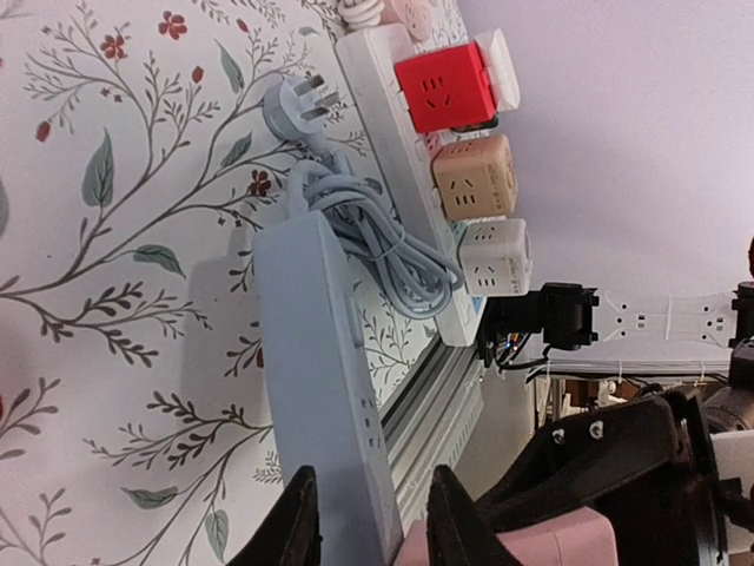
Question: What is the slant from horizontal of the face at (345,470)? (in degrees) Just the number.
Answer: 75

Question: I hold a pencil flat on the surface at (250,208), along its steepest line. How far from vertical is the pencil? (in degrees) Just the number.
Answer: 90

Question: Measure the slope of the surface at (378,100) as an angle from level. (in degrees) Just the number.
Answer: 89

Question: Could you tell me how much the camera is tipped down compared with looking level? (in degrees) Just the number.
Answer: 32

